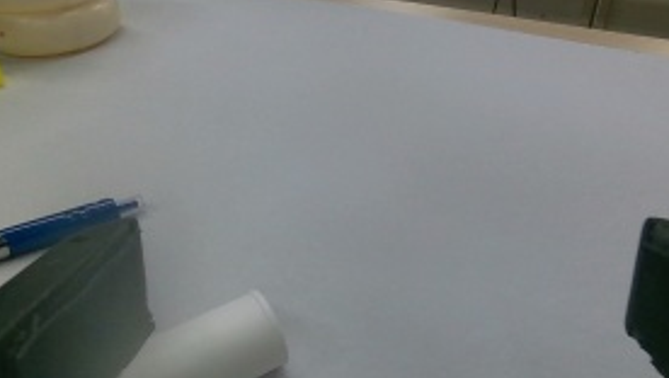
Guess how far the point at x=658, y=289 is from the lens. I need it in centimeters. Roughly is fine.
It's 8 centimeters away.
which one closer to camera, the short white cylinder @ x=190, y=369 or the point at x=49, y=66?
Going with the short white cylinder @ x=190, y=369.
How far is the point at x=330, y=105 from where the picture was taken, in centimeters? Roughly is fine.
Depth: 31 centimeters.
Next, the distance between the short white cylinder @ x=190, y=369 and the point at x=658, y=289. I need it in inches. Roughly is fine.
Around 4 inches, point to point.
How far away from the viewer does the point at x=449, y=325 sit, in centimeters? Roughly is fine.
I'd say 18 centimeters.
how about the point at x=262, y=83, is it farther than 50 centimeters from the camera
nope
